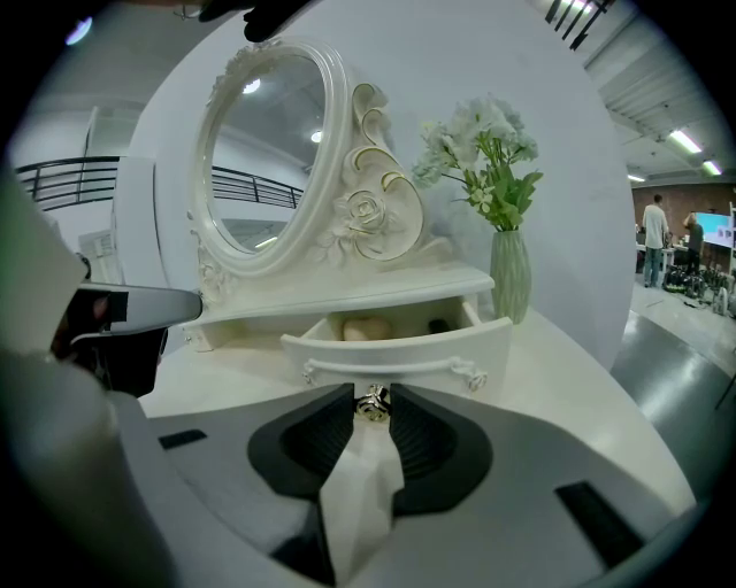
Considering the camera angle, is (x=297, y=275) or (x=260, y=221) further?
(x=260, y=221)

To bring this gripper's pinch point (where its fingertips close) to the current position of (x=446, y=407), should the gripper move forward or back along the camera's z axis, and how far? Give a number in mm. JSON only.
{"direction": "back", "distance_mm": 37}

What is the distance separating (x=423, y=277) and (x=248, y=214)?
4.853m

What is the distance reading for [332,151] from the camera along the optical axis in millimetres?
222

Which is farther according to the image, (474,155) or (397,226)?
(397,226)

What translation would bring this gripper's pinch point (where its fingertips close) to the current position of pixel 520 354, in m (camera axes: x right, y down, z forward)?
(0.168, 0.009, 0.041)

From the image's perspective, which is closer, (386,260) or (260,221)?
(386,260)

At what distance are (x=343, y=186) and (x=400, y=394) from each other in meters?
0.291

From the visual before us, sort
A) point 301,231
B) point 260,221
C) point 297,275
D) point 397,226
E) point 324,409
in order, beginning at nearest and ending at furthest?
point 324,409 → point 397,226 → point 301,231 → point 297,275 → point 260,221

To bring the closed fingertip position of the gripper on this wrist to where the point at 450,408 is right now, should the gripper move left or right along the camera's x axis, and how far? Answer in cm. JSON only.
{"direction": "right", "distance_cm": 4.3}

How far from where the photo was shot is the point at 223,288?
40.6cm

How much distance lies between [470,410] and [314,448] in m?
0.073

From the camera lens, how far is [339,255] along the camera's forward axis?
0.943ft

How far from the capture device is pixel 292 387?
0.188 m

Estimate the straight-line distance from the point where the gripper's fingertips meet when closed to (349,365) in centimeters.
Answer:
1.1

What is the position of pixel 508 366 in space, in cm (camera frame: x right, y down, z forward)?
(13.9, 7.0, 14.1)

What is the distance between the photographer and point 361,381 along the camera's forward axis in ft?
0.356

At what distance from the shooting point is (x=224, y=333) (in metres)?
0.376

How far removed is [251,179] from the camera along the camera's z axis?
3.228m

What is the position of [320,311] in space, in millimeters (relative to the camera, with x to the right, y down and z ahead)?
(-50, 15, 167)

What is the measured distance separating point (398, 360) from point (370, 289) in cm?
8.2

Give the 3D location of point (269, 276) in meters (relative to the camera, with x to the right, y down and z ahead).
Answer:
(-0.215, -0.045, 0.337)

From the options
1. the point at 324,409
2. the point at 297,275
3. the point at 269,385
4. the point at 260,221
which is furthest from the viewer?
the point at 260,221

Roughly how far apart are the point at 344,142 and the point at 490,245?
294 millimetres

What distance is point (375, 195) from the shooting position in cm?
23.7

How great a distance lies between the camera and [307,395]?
84 millimetres

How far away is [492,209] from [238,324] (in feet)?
1.899
